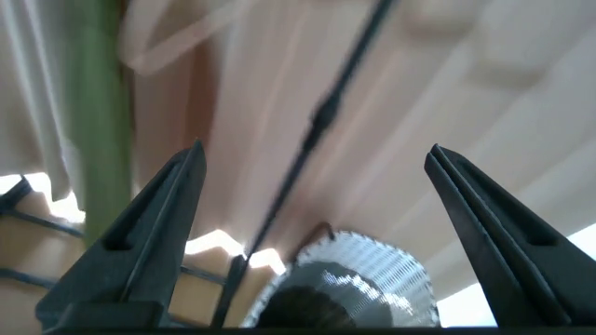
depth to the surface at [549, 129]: 0.552 m.
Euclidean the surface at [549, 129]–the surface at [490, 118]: 0.116 m.
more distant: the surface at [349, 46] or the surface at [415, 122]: The surface at [415, 122].
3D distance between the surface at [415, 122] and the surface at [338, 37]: 0.223 m.
